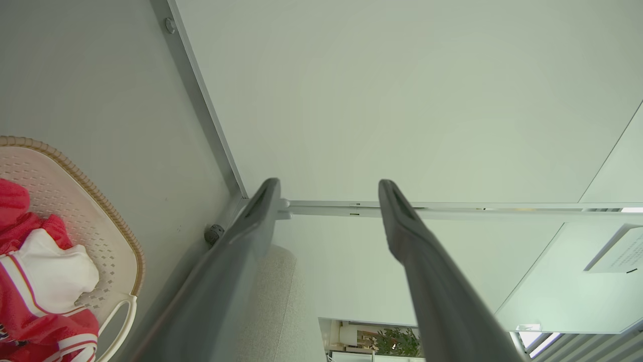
From where the camera is, is the spot at (304, 317) the more distant one compared to the spot at (318, 258)?
A: No
B: Yes
A: No
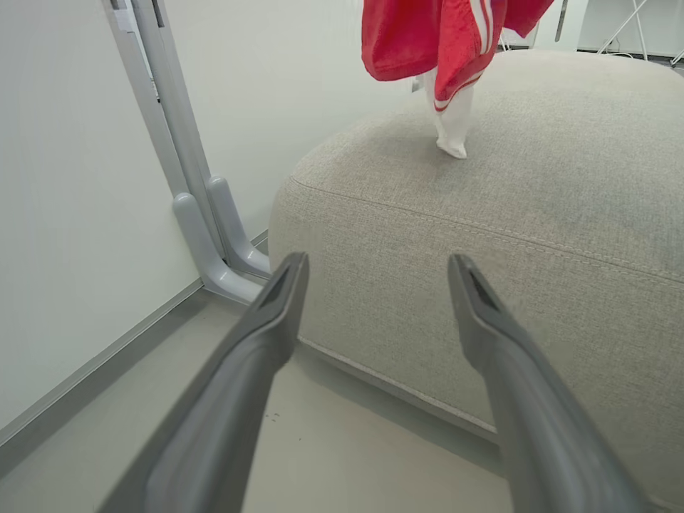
From where the camera is, is the spot at (393, 201) the more distant one compared to the spot at (112, 415)?
A: Yes
B: No
B: No
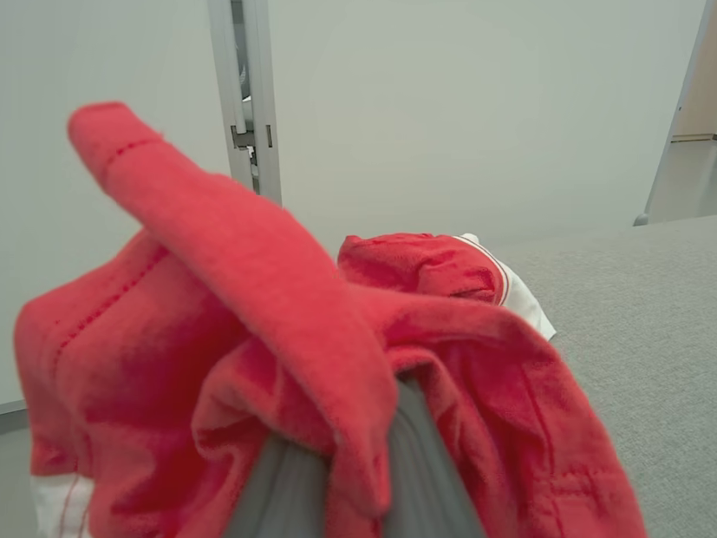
From where the camera is, is the spot at (694, 277) the more distant one compared to the spot at (499, 6)?
A: No
B: Yes
A: No
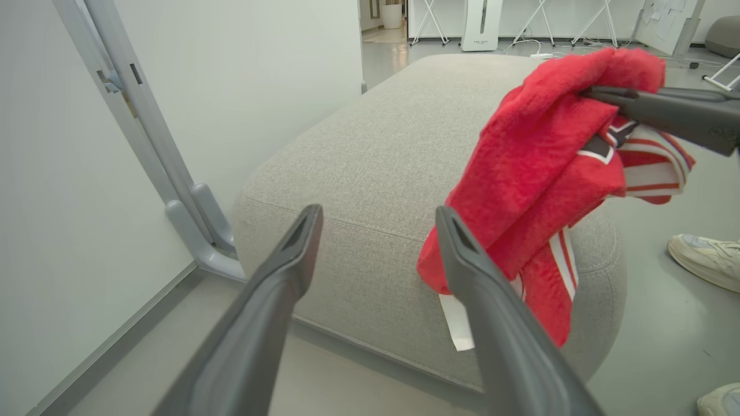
From where the camera is, is the spot at (489, 151) the more distant one compared to the spot at (179, 210)?
A: No
B: Yes
A: No
